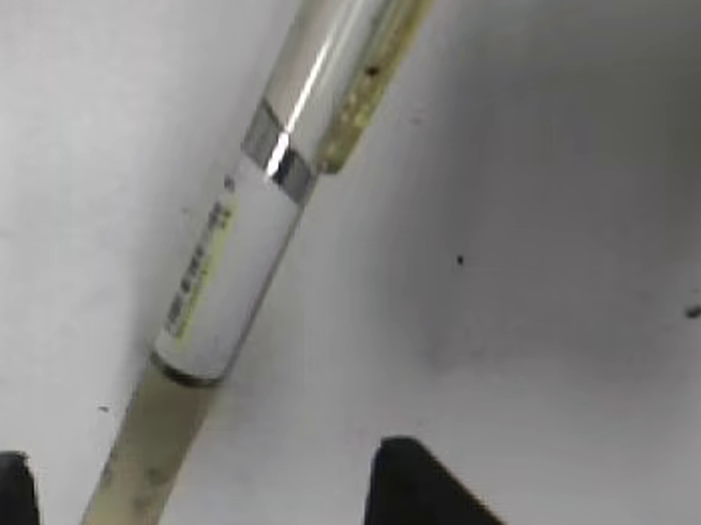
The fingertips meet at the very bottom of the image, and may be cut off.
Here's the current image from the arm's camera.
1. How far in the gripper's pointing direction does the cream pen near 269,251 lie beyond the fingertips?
Approximately 3.6 cm.
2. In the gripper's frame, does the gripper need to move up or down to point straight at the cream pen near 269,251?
Shift up.
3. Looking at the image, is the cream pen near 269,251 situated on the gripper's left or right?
Right, as far as I can tell.
